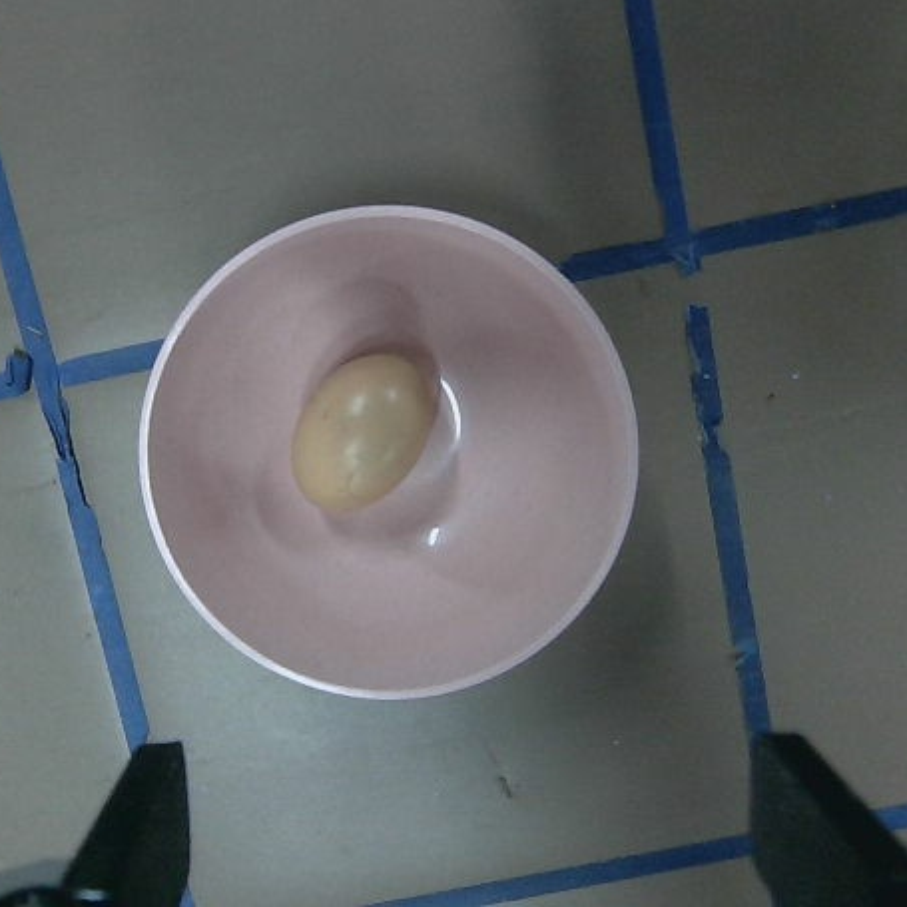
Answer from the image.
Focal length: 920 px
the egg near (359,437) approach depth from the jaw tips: 14.7 cm
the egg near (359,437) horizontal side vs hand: left
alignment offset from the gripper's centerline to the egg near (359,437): left: 2.3 cm; up: 4.0 cm
